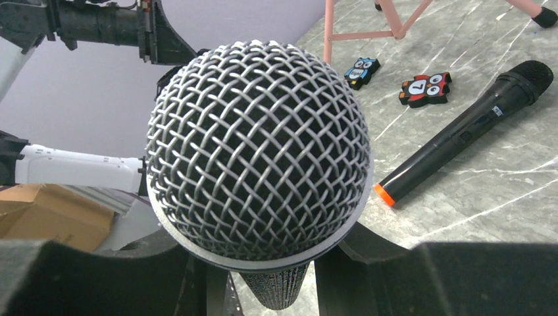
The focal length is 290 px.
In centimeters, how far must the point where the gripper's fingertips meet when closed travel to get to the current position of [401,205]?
28.2

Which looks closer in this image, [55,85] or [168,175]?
[168,175]

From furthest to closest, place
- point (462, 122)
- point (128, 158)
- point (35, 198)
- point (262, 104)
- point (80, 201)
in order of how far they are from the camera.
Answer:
point (80, 201)
point (35, 198)
point (128, 158)
point (462, 122)
point (262, 104)

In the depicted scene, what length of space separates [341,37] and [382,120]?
0.160 meters

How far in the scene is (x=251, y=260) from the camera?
7.0 cm

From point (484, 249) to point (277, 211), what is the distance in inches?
1.51

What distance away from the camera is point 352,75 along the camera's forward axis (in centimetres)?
57.0

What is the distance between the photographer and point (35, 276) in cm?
3.5

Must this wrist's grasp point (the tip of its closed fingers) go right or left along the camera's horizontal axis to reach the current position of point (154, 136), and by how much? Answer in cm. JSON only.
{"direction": "left", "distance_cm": 2.5}

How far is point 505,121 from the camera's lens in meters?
0.356

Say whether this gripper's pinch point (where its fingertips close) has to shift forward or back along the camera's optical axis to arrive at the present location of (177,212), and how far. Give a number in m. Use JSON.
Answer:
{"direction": "back", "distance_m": 0.082}

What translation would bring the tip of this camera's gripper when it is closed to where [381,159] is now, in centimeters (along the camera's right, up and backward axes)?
(15.6, 1.4, -28.8)

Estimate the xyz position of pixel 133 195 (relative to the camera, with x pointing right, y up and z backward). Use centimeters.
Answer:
(-48.6, -12.6, -91.9)

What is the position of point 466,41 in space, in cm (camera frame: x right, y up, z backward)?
(30.2, 19.1, -46.7)

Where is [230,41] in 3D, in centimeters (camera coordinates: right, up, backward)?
(-15.6, 33.4, -82.8)

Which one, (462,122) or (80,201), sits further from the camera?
(80,201)

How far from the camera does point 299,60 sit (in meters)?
0.067

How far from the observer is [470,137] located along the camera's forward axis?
344 millimetres

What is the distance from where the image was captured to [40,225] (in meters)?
0.781

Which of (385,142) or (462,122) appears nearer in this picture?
(462,122)

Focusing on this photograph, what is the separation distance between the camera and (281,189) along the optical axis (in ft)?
0.200

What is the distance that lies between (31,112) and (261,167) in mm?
921

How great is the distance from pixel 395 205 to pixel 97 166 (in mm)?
532

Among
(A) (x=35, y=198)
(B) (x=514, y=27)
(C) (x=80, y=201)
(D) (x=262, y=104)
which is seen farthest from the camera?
(C) (x=80, y=201)

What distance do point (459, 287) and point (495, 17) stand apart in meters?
0.588

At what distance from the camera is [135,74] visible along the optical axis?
768 millimetres

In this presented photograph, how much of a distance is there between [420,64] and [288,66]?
0.518m
